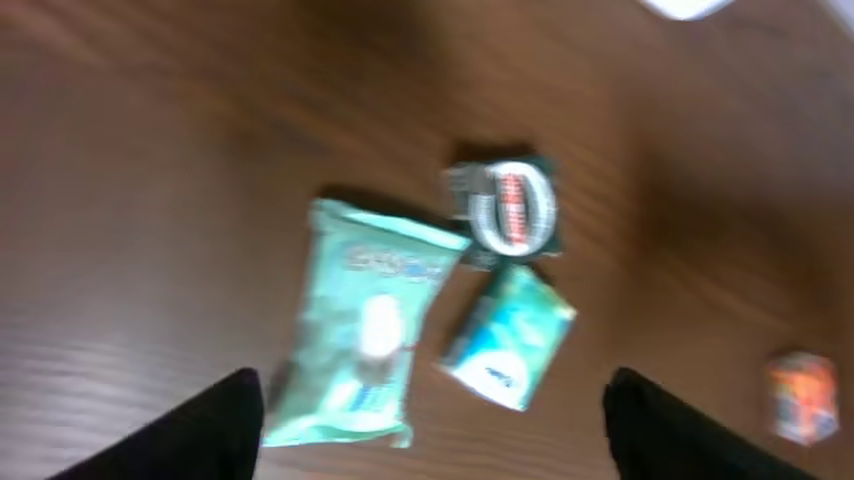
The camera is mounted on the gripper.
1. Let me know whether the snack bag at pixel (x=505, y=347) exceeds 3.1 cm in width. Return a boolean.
True
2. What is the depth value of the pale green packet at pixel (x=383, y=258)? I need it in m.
Around 0.220 m.
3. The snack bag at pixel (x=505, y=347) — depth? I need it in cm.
I'd say 25.1 cm.
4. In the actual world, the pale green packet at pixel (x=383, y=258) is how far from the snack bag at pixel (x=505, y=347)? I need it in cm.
Roughly 9.1 cm.
